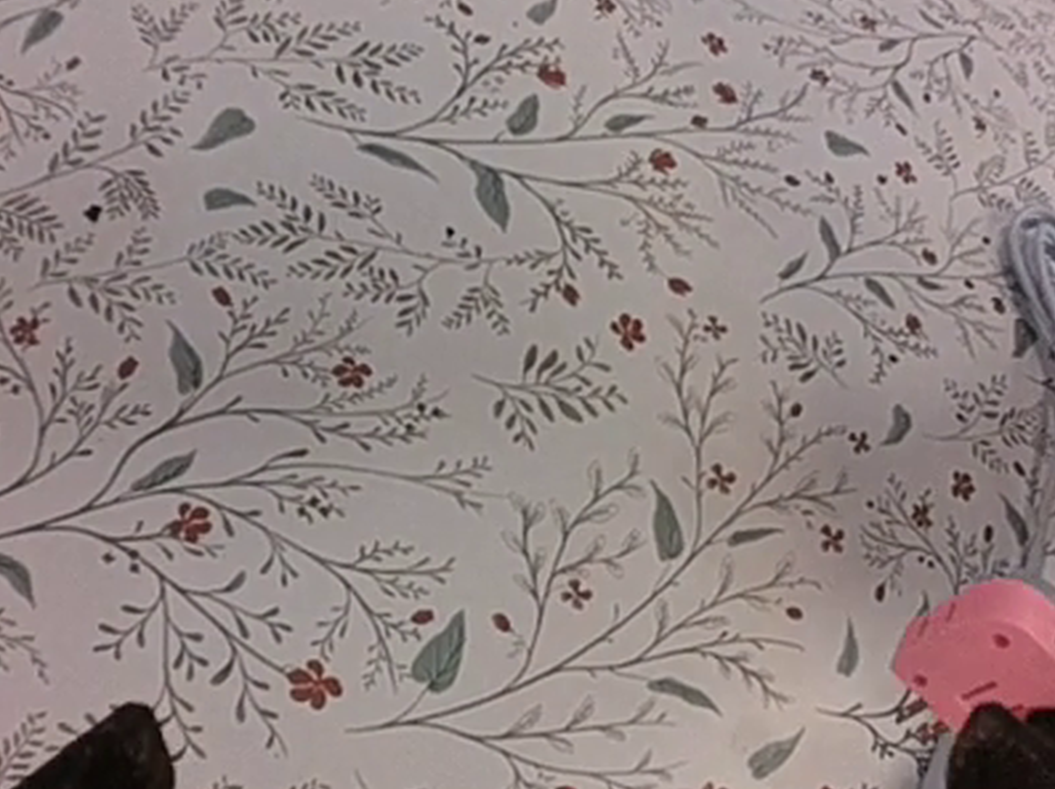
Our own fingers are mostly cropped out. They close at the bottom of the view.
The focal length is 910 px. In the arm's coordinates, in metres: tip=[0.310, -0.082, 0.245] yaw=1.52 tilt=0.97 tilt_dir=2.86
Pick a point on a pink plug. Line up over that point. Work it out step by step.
Pink plug: at (1000, 644)
Spot straight below the gripper: (351, 760)
Error right in the image ≈ 0.164 m
Error up in the image ≈ 0.026 m
Image right, in the arm's axes = (cos(yaw), sin(yaw)) = (cos(1.52), sin(1.52)) = (0.051, 0.999)
Image up, in the arm's axes = (-sin(yaw), cos(yaw)) = (-0.999, 0.051)
Move = error right * image right + error up * image up = 0.164 * (0.051, 0.999) + 0.026 * (-0.999, 0.051) = (-0.018, 0.165) m
New position = tip + move = (0.310, -0.082) + (-0.018, 0.165) = (0.292, 0.083) m
Length of the move = sqrt((-0.018)^2 + 0.165^2) = 0.166 m
Lined up before moving (within 0.02 m)? 0.166 >= 0.02, so no
